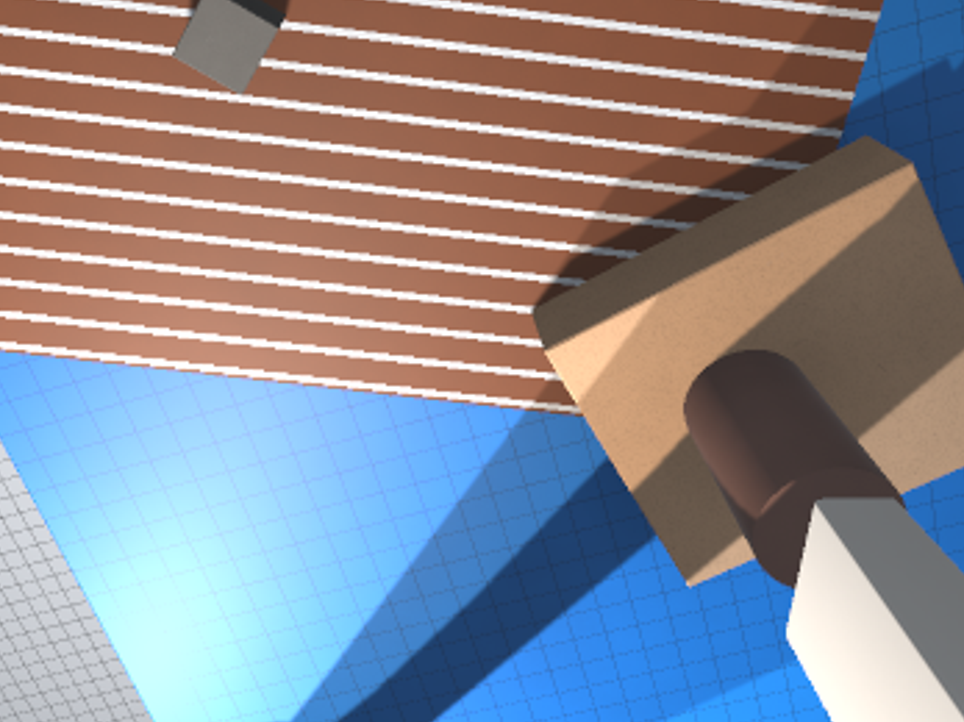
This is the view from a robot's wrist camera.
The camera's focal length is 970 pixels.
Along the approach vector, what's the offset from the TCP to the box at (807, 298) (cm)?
24.7 cm or so.
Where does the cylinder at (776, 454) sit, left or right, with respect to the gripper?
Looks like right.
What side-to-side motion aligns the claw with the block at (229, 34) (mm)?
Just about 48 mm to the left.
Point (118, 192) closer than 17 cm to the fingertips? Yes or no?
No.
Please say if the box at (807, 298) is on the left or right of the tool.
The box at (807, 298)? right.
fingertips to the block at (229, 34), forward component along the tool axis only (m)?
Estimated 0.264 m.
